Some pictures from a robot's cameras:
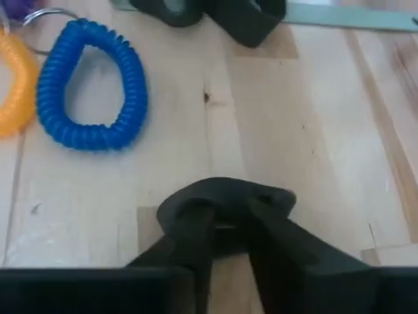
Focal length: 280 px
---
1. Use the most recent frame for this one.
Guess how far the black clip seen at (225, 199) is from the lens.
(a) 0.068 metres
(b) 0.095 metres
(b)
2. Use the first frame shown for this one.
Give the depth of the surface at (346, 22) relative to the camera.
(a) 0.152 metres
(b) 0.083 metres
(a)
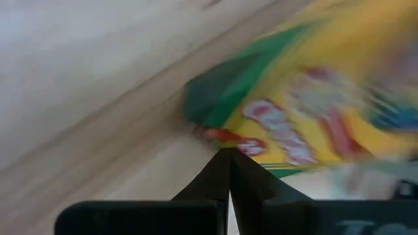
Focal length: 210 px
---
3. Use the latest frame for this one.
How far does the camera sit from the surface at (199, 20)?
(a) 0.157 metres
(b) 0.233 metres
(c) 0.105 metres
(c)
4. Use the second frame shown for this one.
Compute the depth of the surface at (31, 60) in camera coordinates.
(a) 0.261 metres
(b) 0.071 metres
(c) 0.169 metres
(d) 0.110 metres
(b)
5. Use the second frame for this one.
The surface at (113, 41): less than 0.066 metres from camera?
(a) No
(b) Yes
(a)
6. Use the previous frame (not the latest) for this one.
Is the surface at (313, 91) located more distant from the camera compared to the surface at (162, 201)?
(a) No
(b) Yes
(b)
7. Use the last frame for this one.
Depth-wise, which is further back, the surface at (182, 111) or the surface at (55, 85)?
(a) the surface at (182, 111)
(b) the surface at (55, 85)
(a)
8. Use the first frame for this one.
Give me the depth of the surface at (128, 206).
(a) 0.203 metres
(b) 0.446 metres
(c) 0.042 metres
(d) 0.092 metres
(d)
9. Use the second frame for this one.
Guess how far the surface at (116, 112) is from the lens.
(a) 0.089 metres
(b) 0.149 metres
(a)
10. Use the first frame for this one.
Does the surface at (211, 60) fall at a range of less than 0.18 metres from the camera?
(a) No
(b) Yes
(b)
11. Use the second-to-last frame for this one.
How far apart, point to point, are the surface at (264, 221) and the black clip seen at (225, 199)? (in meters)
0.017 metres
